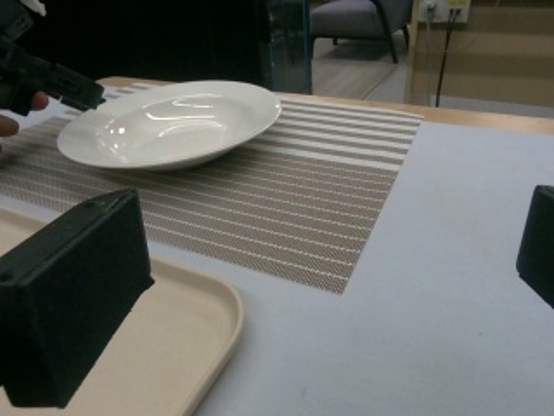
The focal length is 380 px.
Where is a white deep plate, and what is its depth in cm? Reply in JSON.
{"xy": [170, 125], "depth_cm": 42.5}
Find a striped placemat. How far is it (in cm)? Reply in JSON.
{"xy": [272, 210], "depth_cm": 29.4}
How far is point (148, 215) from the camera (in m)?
0.30
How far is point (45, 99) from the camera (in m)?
0.38
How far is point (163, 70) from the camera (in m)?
1.35
